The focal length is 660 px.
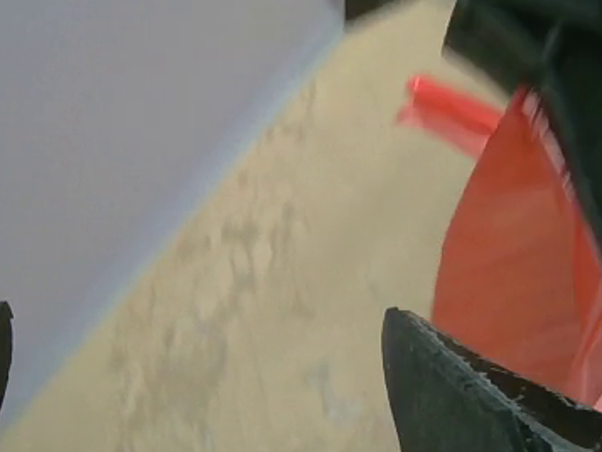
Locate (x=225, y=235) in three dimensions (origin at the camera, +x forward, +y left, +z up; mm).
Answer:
(622, 73, -9)

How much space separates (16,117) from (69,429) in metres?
0.294

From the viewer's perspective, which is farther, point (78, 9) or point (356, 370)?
point (78, 9)

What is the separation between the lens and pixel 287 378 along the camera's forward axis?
522mm

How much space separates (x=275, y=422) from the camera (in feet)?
1.672

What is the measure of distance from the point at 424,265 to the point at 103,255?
1.161 ft

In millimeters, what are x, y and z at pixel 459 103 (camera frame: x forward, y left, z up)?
(569, -132, 103)

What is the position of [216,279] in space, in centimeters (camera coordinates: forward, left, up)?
(60.2, 7.8, -4.9)

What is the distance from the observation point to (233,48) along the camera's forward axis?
679mm

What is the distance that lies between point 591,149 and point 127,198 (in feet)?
1.756

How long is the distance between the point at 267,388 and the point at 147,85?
1.044 feet

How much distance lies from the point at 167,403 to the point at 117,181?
24.2cm

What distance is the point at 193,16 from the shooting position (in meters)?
0.633

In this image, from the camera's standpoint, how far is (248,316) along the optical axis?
22.30 inches

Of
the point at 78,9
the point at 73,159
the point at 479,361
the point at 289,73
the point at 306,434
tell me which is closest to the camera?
the point at 479,361

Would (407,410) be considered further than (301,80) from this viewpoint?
No

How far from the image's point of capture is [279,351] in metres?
0.538

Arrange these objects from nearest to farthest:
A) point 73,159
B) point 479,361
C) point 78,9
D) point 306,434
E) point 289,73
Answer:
1. point 479,361
2. point 306,434
3. point 78,9
4. point 73,159
5. point 289,73

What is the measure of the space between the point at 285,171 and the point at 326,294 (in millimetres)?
139

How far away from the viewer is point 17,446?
61.9 cm

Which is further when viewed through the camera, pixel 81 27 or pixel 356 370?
pixel 81 27

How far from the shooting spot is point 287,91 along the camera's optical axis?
26.52 inches

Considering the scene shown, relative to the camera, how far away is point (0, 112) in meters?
0.564
